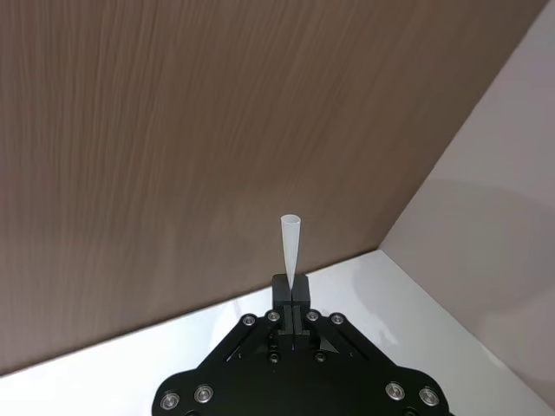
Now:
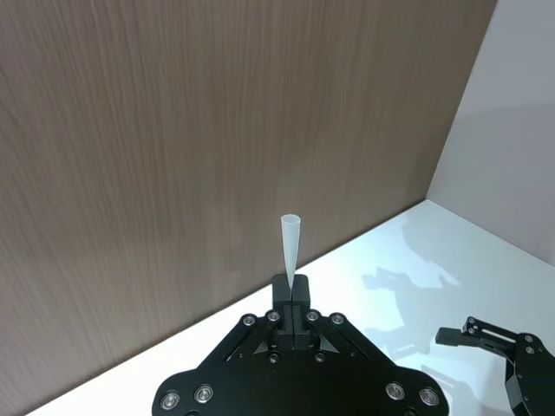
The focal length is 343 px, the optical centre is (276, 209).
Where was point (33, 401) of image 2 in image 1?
out of view
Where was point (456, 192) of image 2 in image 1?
[409, 250]
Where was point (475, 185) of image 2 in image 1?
[429, 248]
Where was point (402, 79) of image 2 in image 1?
[403, 129]
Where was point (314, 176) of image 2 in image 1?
[293, 201]
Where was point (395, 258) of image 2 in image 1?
[342, 303]
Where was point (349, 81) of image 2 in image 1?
[360, 115]
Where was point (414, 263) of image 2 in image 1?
[359, 311]
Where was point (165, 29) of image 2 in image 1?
out of view
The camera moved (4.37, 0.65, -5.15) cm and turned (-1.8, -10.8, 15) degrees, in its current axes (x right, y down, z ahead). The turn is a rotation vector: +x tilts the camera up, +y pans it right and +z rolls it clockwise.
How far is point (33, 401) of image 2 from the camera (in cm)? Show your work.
In image 1: out of view, so can't triangulate
Depth by eye ≈ 36.3 cm
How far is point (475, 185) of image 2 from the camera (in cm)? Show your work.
In image 1: (429, 248)
Lens distortion: small
With the camera's turn undone = (429, 248) rotated by (1.8, 10.8, -15) degrees = (518, 186)
Disparity in x = 518 - 475 = 43 px
Pixels from centre = 518 - 276 = 242 px
Depth = (focal length * move right - pixels from centre * move ahead) / disparity = (343 * 4.37 - 242 * (-5.15)) / 43 = (1498.91 - (-1246.3)) / 43 = 2745.21 / 43 = 63.8 cm
